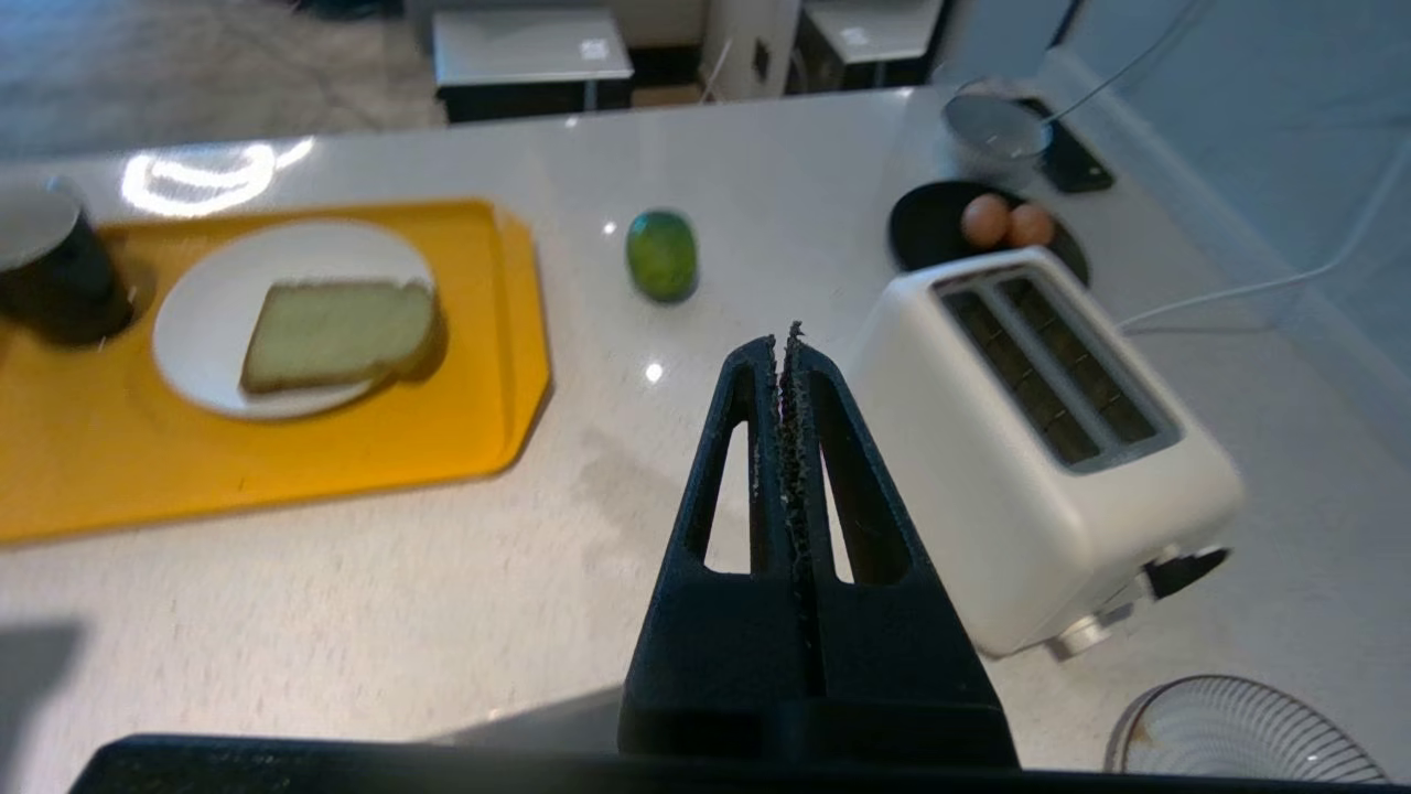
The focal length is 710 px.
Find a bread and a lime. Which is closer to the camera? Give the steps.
Bread: pixel (337, 335), depth ≈ 53.3 cm
Lime: pixel (661, 254), depth ≈ 59.3 cm
Comparison: 53.3 < 59.3
Answer: bread
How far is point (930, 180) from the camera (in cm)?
78.0
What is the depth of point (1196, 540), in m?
0.384
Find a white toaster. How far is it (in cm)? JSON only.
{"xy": [1048, 441], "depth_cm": 38.7}
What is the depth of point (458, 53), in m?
1.831
